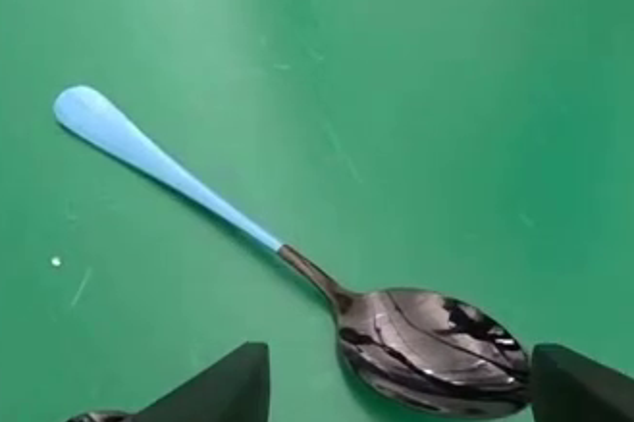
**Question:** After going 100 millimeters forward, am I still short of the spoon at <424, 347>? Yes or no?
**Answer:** No.

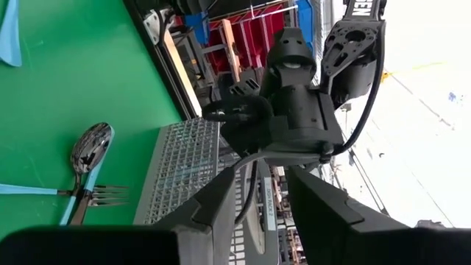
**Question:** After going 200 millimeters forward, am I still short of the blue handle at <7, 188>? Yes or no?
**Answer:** No.

